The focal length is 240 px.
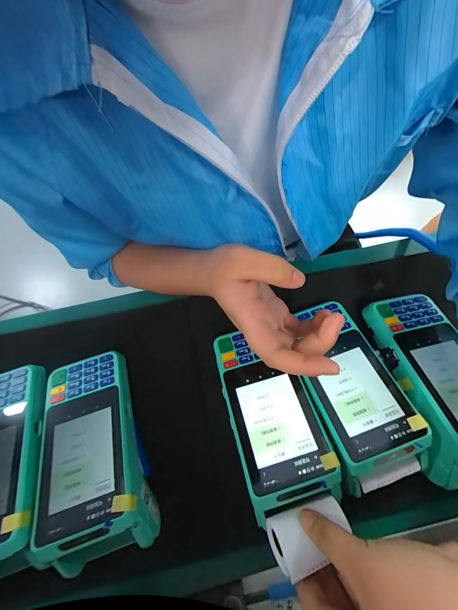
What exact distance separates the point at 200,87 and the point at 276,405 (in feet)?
0.790

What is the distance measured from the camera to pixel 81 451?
211 millimetres

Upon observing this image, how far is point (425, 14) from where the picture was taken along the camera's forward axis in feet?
0.382

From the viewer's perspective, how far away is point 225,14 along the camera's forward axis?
12.0 cm

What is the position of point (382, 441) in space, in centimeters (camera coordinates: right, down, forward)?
(12.4, 11.1, 19.9)

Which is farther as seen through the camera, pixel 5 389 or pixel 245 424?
pixel 5 389

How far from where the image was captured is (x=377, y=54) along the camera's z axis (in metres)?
0.136

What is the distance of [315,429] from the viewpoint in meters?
0.207

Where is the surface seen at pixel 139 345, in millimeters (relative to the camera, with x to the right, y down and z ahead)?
(-124, 56, 336)

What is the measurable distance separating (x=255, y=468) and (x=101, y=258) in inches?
11.05

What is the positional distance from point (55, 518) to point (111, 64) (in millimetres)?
299

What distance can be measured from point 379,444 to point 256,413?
0.330ft

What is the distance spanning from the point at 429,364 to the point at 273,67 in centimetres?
26.4

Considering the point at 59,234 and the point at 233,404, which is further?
the point at 59,234

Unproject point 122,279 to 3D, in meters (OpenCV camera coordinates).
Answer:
(-0.138, -0.033, 0.317)

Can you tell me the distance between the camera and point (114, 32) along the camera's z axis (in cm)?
11.8

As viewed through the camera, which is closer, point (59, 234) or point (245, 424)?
point (245, 424)

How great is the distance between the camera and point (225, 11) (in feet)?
0.393

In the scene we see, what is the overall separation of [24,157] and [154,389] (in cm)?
24.3

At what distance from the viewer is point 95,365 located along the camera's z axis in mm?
250

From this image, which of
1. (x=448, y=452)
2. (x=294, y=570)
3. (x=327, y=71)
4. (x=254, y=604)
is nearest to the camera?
(x=327, y=71)

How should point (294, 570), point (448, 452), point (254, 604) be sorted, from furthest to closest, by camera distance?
1. point (254, 604)
2. point (448, 452)
3. point (294, 570)

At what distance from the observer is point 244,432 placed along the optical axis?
0.689ft
